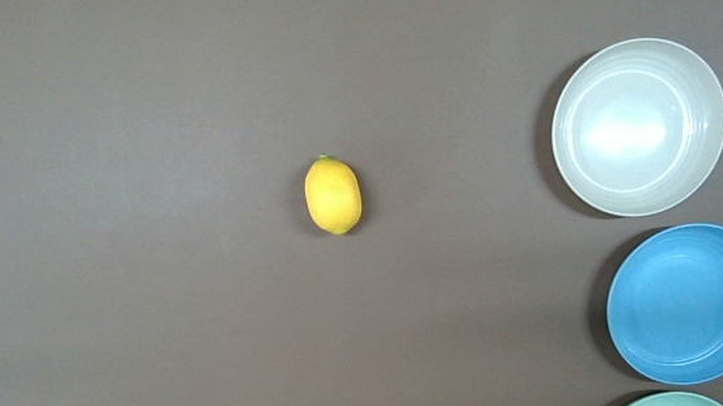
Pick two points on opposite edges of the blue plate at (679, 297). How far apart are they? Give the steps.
True size ≈ 19.5 cm
Opposite edges: (678, 227), (678, 384)
Size in the image = 384 − 227 = 157 px
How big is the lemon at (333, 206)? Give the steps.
True size ≈ 8.5 cm
Opposite edges: (333, 157), (333, 233)
Size in the image = 233 − 157 = 76 px
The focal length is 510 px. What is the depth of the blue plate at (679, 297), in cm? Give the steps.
Distance = focal length × true size ÷ size in the image = 510 × 19.5 ÷ 157 = 63.3 cm
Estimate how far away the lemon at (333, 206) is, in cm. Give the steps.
Distance = focal length × true size ÷ size in the image = 510 × 8.5 ÷ 76 = 57.0 cm
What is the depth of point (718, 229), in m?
0.591
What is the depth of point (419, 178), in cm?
61.3
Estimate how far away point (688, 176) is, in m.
0.590
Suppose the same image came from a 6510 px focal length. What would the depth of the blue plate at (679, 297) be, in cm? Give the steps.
Distance = focal length × true size ÷ size in the image = 6510 × 19.5 ÷ 157 = 808.6 cm
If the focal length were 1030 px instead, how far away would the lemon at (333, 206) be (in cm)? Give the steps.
Distance = focal length × true size ÷ size in the image = 1030 × 8.5 ÷ 76 = 115.2 cm
